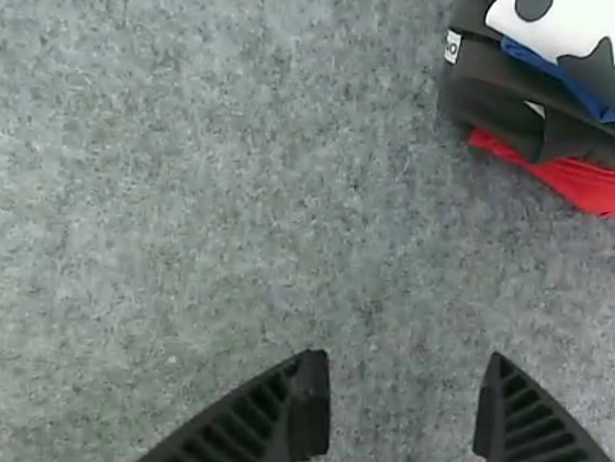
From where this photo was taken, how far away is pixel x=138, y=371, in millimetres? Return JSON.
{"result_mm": 243}
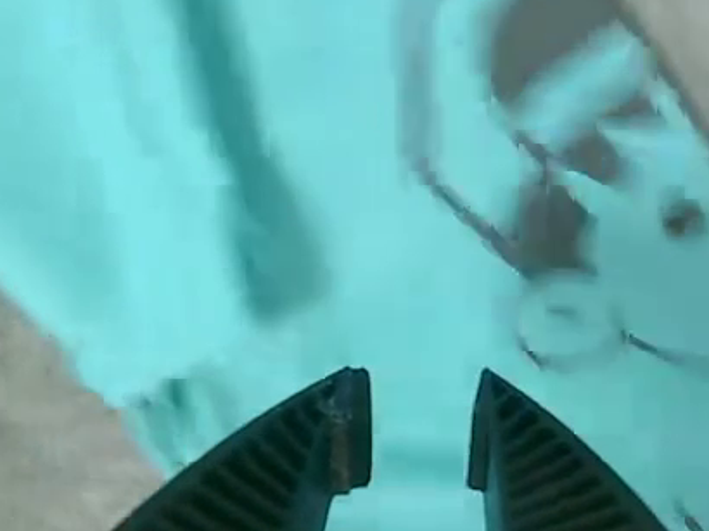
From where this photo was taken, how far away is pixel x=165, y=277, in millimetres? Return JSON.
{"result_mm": 188}
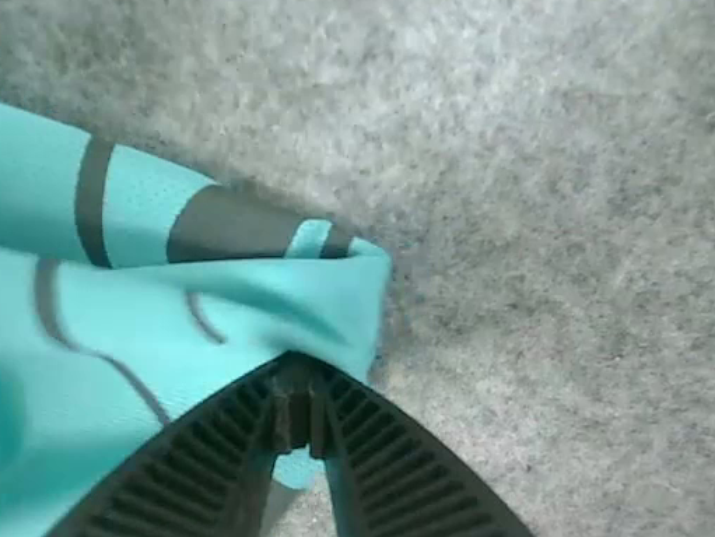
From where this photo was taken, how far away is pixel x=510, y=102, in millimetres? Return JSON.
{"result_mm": 118}
